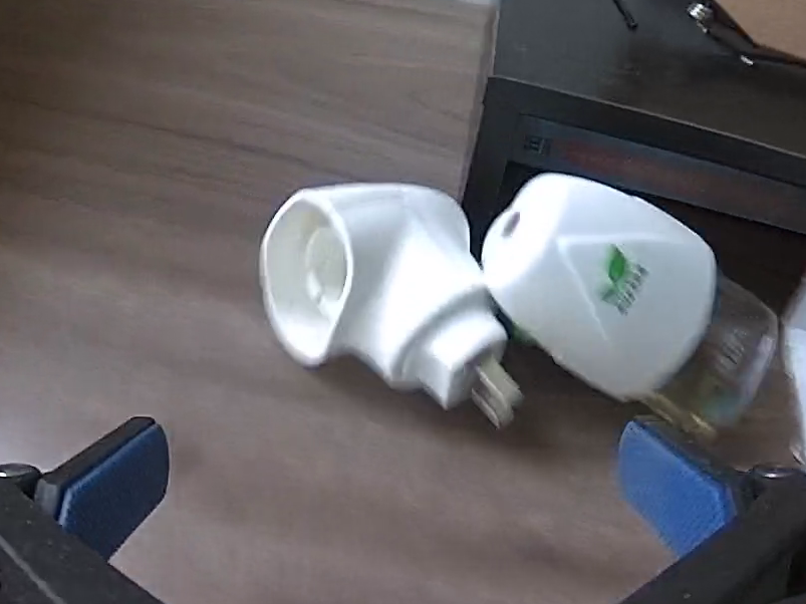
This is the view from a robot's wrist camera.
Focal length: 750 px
To pick up the vaporizer, how wide is it across? [cm] Tell me briefly. Approximately 5.4 cm.
What distance separates the vaporizer seen at (600, 301) from the bare plug adapter seen at (369, 288)? [cm] Tell me briefly. It's about 6.2 cm.
